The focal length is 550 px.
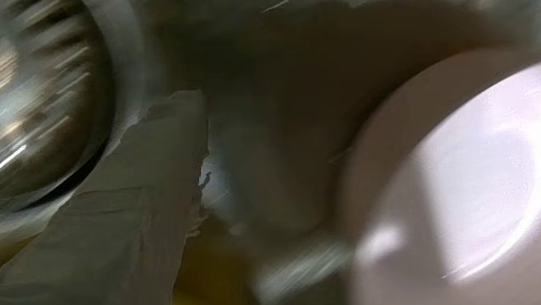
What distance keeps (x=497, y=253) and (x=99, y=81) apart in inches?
6.62

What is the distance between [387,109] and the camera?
0.608ft

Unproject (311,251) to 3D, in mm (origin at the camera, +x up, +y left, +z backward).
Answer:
(-37, -16, -205)

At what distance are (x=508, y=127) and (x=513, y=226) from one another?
0.047 m

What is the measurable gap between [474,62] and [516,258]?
9.4 cm

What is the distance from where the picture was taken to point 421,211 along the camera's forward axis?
0.207 m

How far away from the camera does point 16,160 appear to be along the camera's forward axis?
0.557ft

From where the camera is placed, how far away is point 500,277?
0.726ft

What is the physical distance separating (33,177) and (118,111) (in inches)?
1.23

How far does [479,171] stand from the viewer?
0.204 meters

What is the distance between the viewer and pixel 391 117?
7.23 inches

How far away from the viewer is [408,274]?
0.215 m

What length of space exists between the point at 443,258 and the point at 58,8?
165 mm

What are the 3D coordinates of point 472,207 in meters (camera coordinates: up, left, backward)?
(-0.022, -0.081, -0.210)

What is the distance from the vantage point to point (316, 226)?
20.1 centimetres

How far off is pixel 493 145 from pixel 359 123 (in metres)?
0.055

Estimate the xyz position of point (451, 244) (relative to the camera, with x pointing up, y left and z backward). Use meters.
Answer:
(-0.038, -0.074, -0.215)

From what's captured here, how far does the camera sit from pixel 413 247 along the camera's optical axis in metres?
0.211
